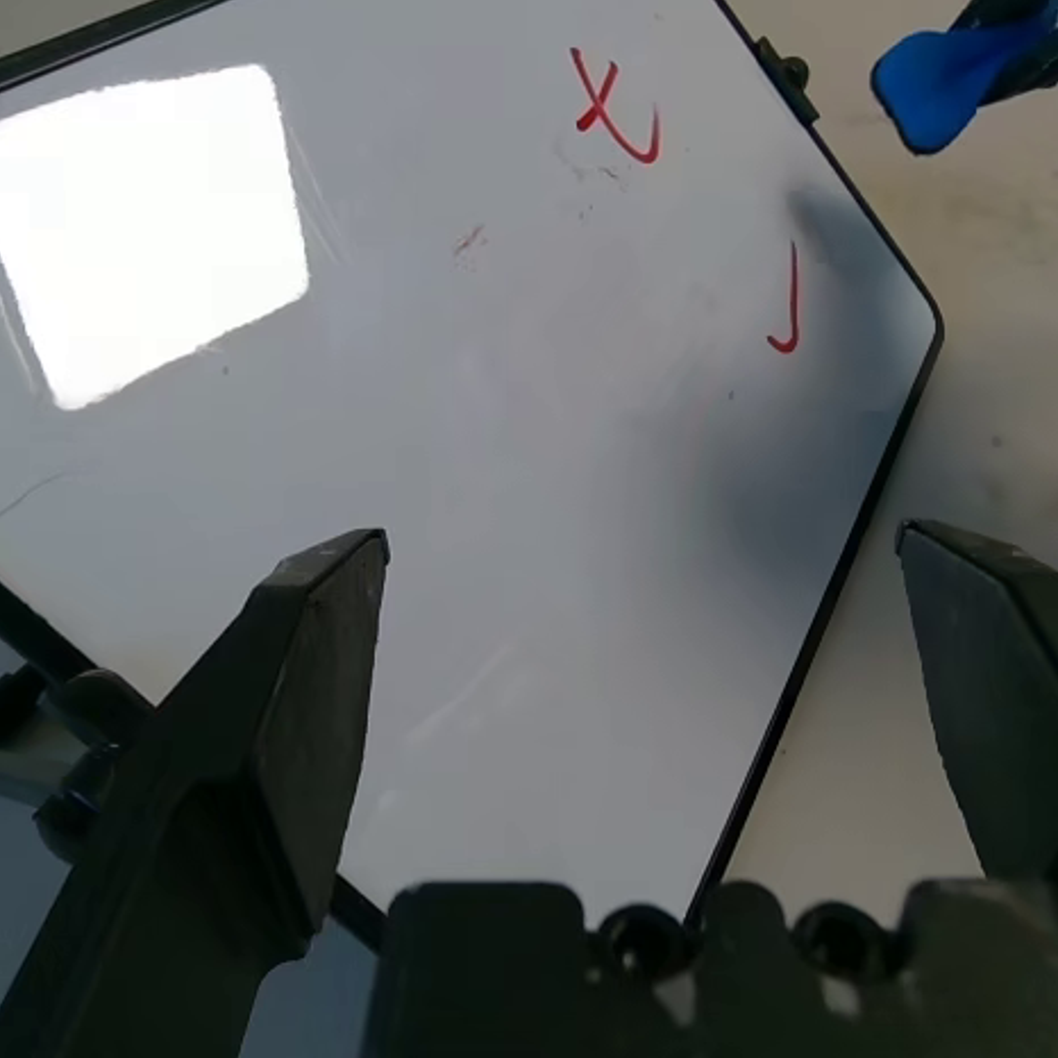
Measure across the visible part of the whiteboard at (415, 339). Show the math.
Physical span: about 20.2 cm
Edge pixels: (85, 58), (796, 662)
Span in the image = sqrt((796 - 85)^2 + (662 - 58)^2) = 933 px
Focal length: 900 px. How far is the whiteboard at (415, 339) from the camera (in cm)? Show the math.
Depth = focal length * physical span / span in the image = 900 * 20.2 / 933 = 19.5 cm
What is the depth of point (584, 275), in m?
0.23
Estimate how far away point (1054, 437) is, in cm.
30.3
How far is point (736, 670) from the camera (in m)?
0.22
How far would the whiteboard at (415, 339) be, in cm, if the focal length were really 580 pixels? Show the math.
Depth = focal length * physical span / span in the image = 580 * 20.2 / 933 = 12.6 cm
